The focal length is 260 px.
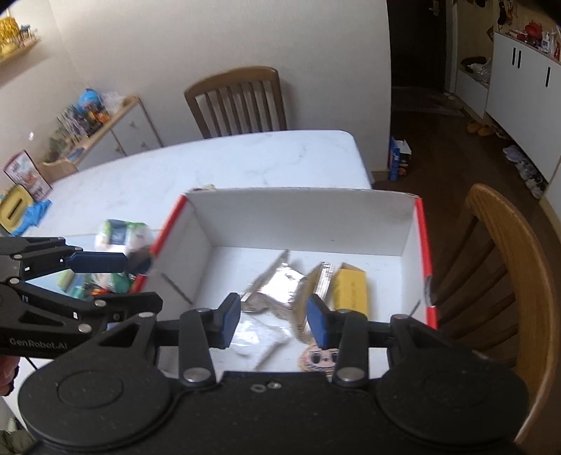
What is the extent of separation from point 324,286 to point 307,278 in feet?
0.079

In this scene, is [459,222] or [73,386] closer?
[73,386]

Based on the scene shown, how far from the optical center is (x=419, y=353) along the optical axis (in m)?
0.061

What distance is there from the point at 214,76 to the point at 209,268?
1.026 metres

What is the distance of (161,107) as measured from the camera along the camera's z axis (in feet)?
3.956

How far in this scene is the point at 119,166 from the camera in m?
0.684

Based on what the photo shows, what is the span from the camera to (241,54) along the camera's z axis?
0.976m

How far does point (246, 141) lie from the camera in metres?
0.581

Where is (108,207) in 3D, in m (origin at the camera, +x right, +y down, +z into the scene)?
(-0.416, -0.080, 0.554)

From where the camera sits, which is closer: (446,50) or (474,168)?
(474,168)

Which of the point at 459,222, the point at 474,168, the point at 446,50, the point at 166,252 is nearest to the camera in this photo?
the point at 166,252

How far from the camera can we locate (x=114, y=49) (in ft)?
2.922

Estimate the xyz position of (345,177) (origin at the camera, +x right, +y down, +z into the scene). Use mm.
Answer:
(122, -110, 441)

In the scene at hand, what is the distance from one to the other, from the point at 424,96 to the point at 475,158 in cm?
102.3

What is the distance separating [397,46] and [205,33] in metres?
2.085

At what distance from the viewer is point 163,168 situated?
595mm

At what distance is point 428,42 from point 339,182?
108.70 inches

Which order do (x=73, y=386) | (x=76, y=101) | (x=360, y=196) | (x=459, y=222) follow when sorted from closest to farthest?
(x=73, y=386) < (x=360, y=196) < (x=459, y=222) < (x=76, y=101)

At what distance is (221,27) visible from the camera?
2.829 feet

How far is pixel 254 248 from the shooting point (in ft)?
1.244

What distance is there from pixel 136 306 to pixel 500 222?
499 millimetres

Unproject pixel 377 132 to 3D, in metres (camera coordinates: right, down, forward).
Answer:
(0.545, -0.572, 1.243)
